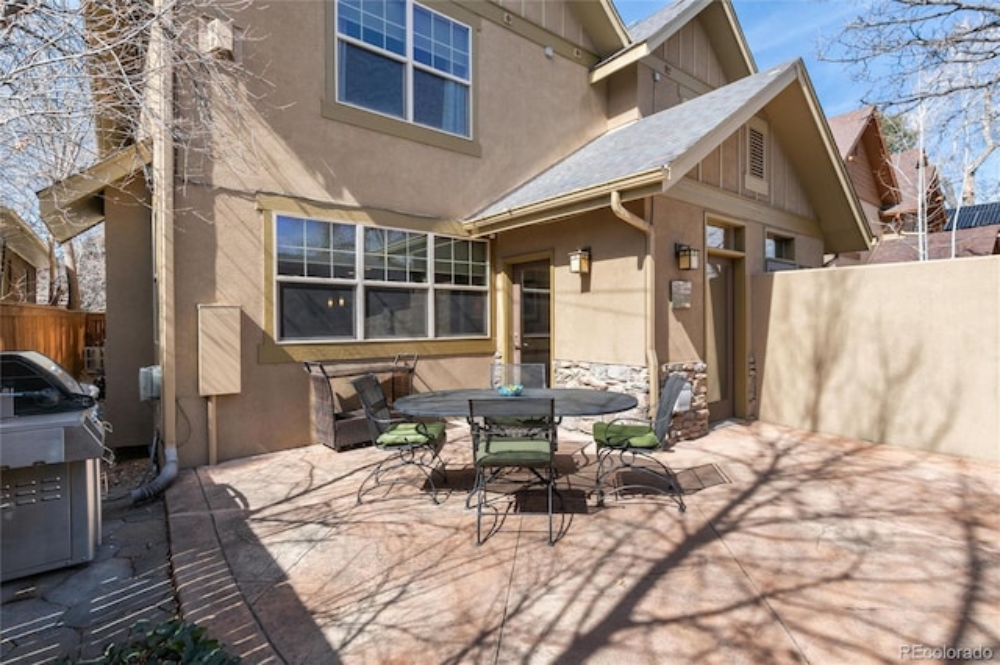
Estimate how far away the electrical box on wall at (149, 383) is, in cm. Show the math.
Edges: (150, 365), (150, 401)
Physical size: about 38.8 cm
Size in pixels = 401 - 365 = 36 px
Focal length: about 490 px
Depth = focal length * physical size / size in pixels = 490 * 38.8 / 36 = 528.1 cm
